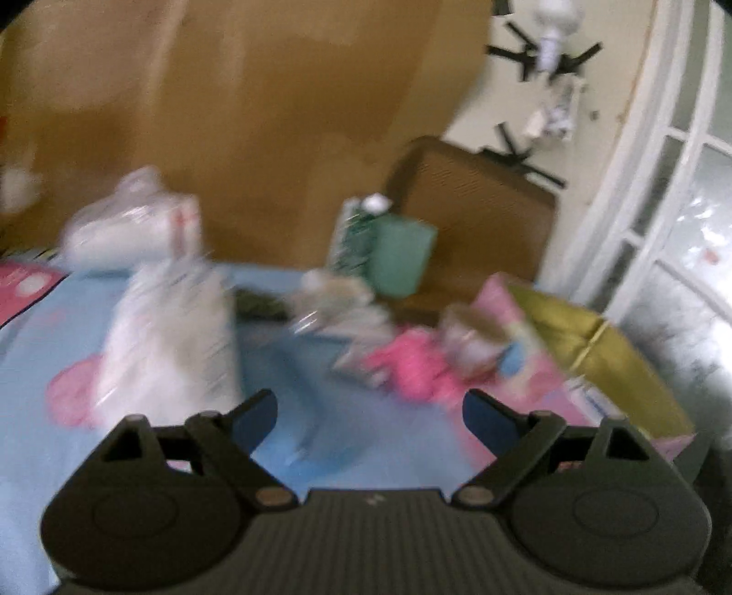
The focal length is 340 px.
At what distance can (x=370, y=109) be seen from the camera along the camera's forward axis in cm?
40.7

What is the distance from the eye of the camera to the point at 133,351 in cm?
15.6

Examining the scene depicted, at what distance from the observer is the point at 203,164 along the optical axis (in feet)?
1.296

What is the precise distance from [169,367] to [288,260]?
365 mm

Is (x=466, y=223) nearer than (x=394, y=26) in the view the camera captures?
No

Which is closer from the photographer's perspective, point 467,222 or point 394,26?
point 394,26

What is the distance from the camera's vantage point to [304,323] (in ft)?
1.051

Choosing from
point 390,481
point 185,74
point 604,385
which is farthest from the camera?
point 604,385

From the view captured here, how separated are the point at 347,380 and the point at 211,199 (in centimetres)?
33.3

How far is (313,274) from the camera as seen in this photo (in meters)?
0.414

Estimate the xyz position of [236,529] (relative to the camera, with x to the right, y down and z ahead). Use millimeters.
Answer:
(-22, 36, 42)

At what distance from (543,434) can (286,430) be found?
0.547ft

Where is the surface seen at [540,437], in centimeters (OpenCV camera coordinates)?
(4.5, 3.5, 7.8)

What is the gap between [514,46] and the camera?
38.3cm

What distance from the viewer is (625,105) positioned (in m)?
0.477

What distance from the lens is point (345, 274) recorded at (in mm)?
460

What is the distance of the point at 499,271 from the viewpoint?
602 millimetres

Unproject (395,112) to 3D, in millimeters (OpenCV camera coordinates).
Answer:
(31, -278, 417)

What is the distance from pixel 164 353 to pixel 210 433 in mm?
107

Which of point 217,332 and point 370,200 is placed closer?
point 217,332

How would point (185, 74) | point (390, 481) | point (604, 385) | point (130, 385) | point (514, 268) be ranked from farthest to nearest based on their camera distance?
point (514, 268), point (604, 385), point (185, 74), point (390, 481), point (130, 385)

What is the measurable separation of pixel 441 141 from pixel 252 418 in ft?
1.561

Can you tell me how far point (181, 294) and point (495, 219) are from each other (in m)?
0.495
